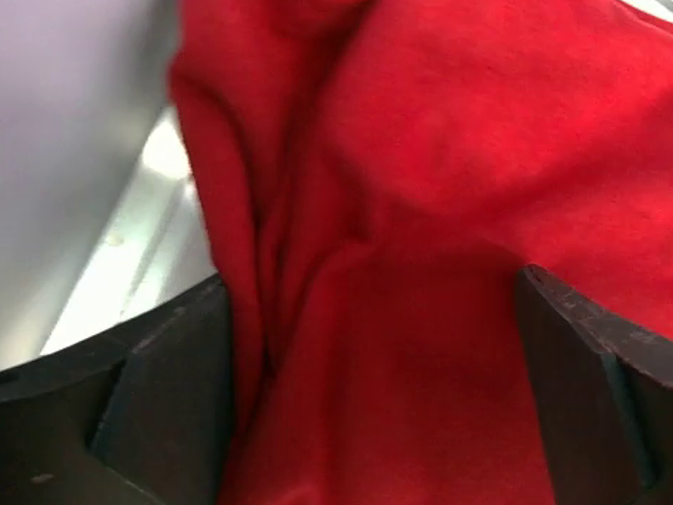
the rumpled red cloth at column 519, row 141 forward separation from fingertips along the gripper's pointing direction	0.018 m.
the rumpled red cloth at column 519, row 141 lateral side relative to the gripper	Right.
